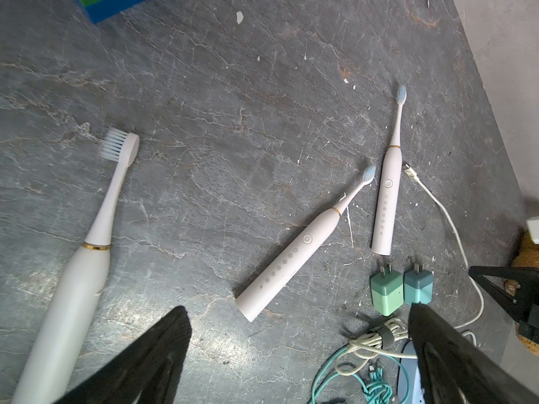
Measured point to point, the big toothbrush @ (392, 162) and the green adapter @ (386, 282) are 152 mm apart.
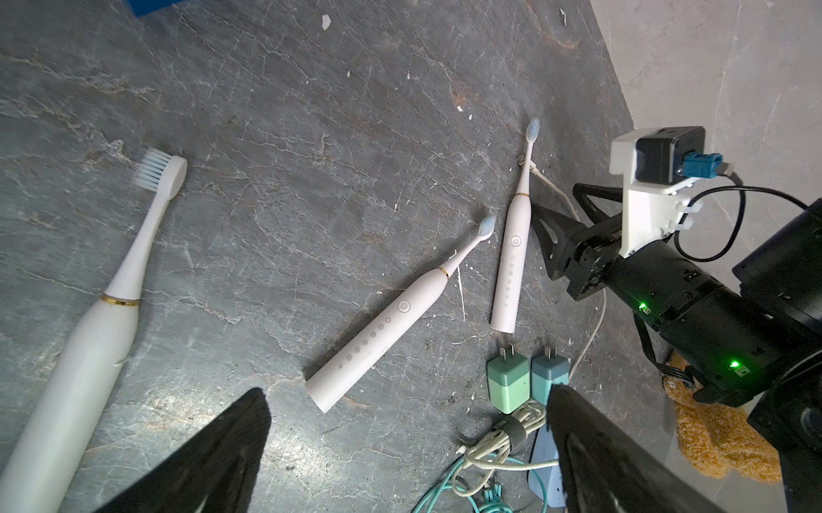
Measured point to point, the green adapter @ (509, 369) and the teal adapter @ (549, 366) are 76 mm apart.
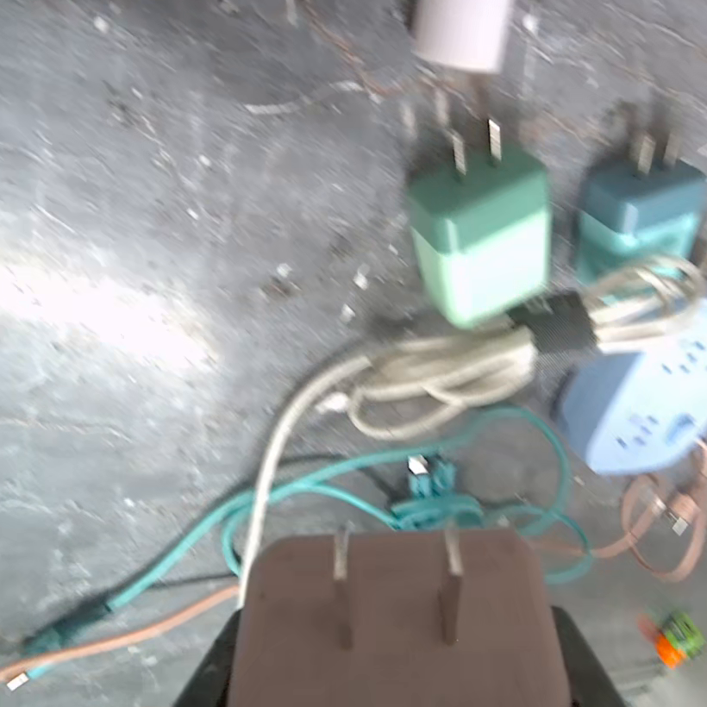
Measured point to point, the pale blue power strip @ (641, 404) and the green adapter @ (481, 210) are 149 mm apart.
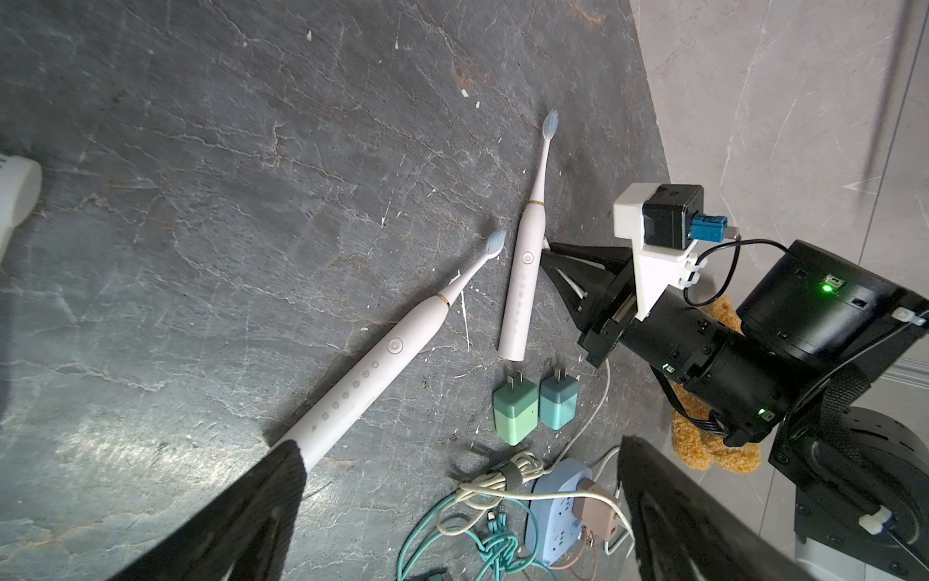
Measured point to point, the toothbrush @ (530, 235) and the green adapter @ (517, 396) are 141 mm apart.
